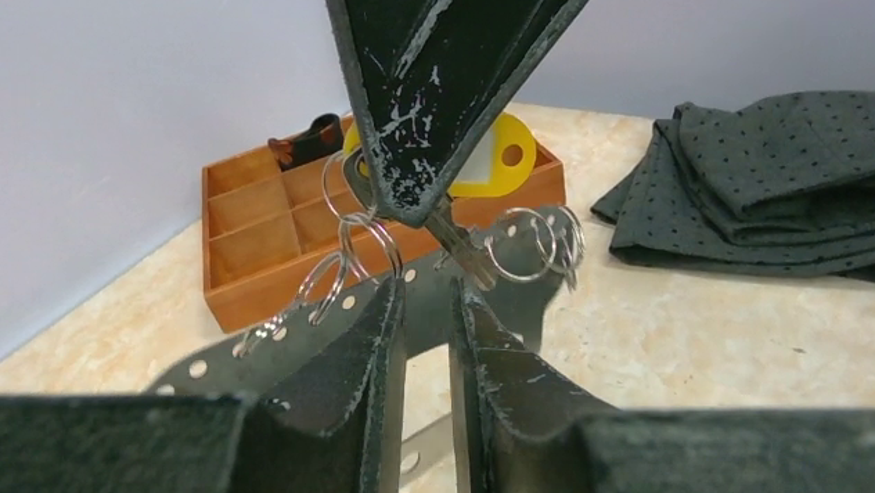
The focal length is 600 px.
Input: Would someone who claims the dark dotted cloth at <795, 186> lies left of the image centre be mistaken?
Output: Yes
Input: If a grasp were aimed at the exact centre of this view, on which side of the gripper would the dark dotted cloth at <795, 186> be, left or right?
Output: Right
